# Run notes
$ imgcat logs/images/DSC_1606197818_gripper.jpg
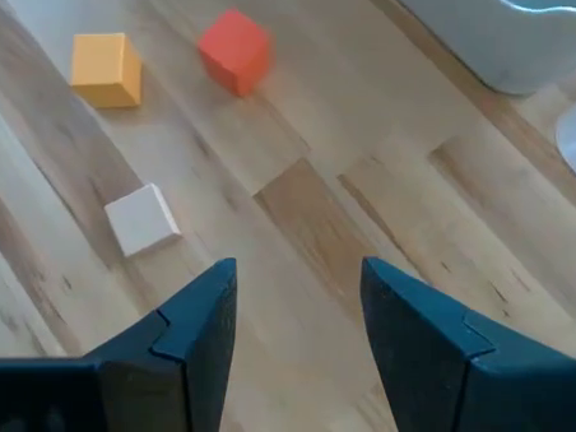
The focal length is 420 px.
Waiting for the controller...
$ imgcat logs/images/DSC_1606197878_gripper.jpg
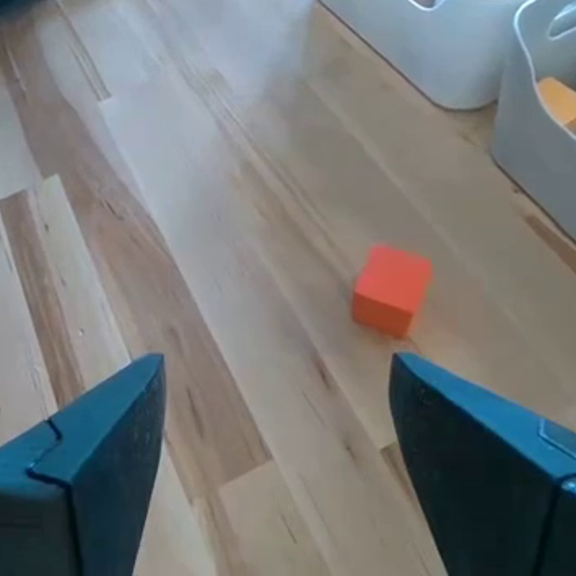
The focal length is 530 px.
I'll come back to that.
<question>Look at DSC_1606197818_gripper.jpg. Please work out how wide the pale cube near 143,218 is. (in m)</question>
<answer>0.032 meters.</answer>
